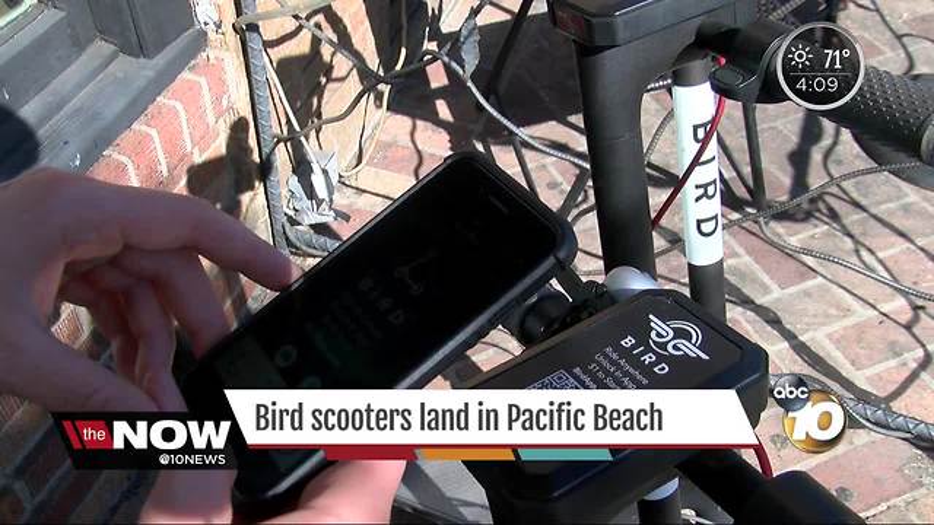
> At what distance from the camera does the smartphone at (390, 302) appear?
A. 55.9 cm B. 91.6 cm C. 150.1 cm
A
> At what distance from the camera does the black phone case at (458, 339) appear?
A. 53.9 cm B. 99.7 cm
A
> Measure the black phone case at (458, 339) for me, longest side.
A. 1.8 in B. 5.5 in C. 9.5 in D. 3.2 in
B
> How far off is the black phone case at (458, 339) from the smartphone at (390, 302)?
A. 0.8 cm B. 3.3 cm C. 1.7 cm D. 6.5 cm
B
